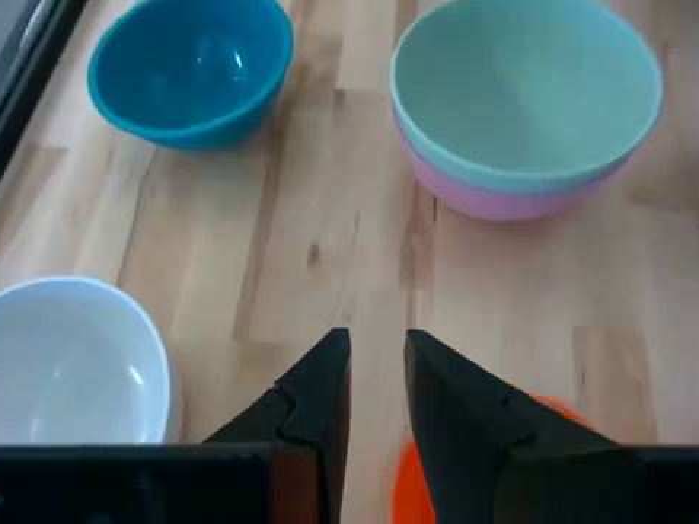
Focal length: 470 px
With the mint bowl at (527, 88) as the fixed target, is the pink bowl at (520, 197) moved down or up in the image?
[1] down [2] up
[2] up
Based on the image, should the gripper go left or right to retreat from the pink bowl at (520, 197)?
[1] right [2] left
[2] left
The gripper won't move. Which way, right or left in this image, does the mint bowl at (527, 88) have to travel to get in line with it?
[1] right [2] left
[2] left
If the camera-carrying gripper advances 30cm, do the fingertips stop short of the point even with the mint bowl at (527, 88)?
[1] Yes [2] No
[2] No
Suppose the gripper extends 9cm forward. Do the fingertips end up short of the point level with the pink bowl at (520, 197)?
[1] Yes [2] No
[1] Yes
